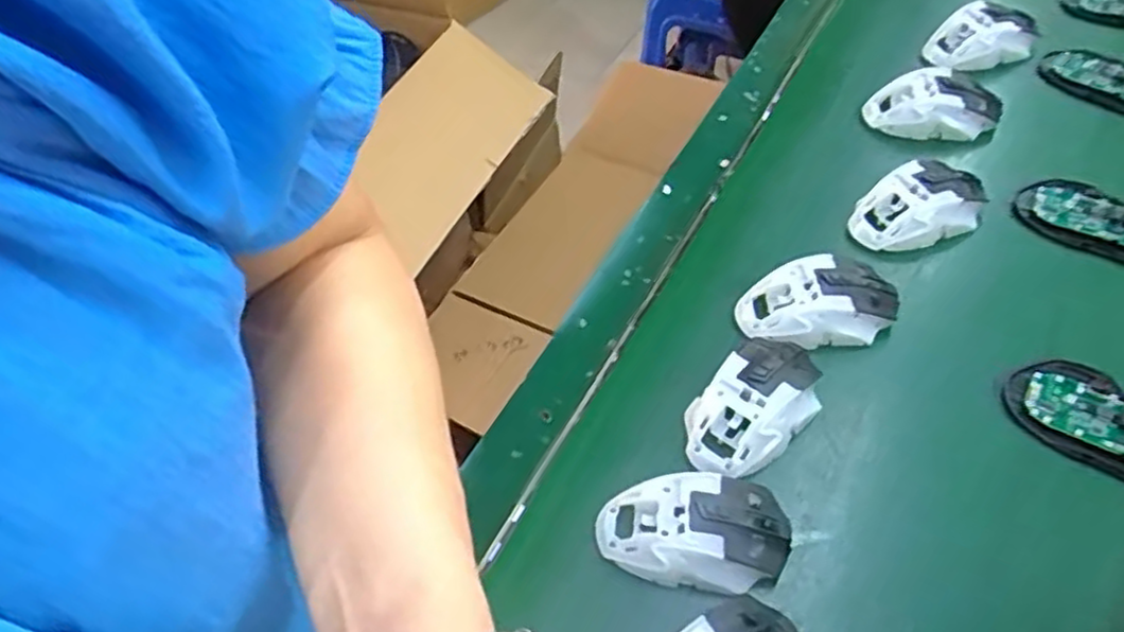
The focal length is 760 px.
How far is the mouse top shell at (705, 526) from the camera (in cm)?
46.9
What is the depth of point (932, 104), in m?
0.678
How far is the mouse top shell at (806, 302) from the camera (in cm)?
57.1
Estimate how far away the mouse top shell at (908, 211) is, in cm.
62.3
